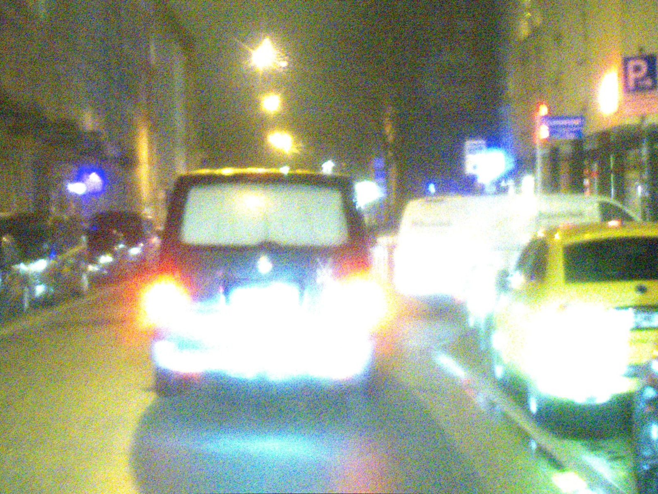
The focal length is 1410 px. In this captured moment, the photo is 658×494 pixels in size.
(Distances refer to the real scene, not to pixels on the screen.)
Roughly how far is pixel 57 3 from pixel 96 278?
20.6 metres

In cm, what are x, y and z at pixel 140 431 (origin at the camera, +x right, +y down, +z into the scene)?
(-139, 135, 1033)

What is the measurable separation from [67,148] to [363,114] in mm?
11042

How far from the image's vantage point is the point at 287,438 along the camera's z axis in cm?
1036

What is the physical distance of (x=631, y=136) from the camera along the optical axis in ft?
49.7

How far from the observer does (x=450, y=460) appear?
29.9ft

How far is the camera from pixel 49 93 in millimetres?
51244

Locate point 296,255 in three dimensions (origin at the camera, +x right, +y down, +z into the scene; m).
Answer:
(-0.25, 0.07, 10.97)

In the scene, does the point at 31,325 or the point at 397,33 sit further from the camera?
the point at 397,33

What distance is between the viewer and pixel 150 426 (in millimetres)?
10331

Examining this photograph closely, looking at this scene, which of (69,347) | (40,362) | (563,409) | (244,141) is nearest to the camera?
(563,409)

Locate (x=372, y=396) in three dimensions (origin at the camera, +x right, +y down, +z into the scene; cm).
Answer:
(34, 118, 1124)

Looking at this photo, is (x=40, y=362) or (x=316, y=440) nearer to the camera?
(x=316, y=440)

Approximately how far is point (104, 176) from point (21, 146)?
17.8 meters

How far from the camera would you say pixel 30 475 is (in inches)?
332

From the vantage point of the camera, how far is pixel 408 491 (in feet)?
26.7

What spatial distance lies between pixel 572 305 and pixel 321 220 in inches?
81.1

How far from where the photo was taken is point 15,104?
39.1 meters

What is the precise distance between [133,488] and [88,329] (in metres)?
12.7

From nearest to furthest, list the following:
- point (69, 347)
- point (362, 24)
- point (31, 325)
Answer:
point (69, 347) < point (31, 325) < point (362, 24)

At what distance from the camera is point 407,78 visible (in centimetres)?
5297

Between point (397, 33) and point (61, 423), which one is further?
point (397, 33)

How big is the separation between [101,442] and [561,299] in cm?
350
